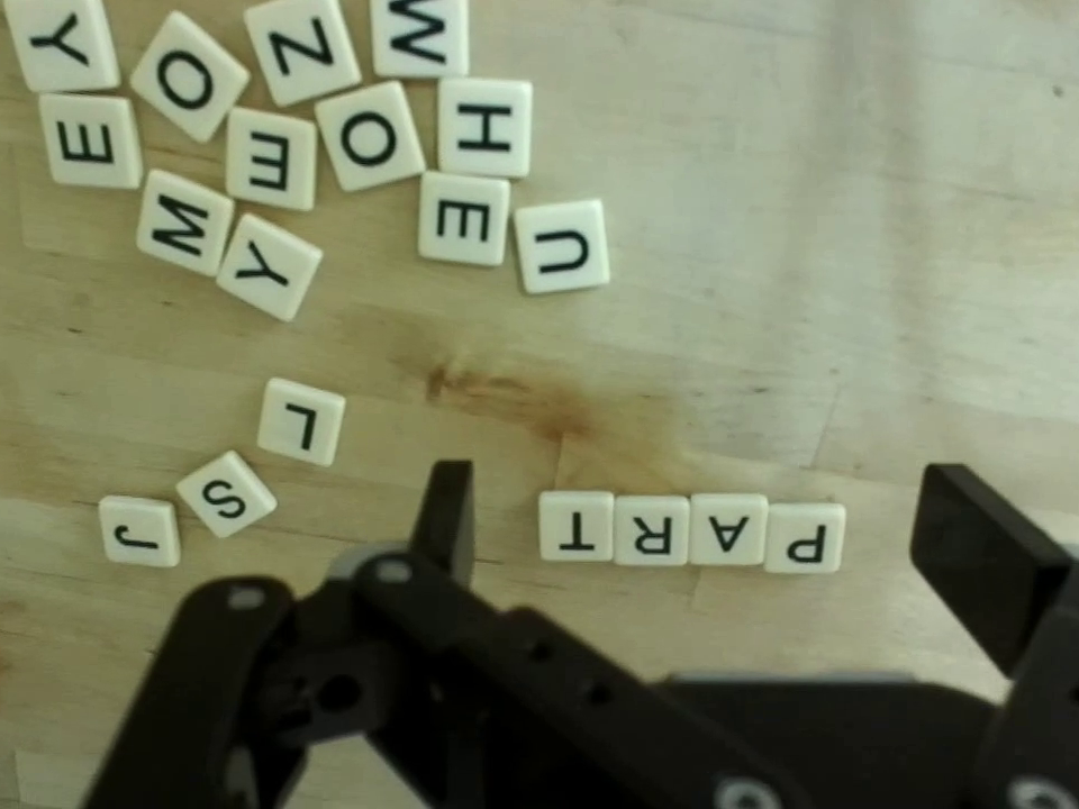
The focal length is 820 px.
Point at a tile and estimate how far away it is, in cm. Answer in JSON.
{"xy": [192, 80], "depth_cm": 16.9}
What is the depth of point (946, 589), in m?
0.148
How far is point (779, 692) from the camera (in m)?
0.094
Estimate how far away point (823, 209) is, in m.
0.175
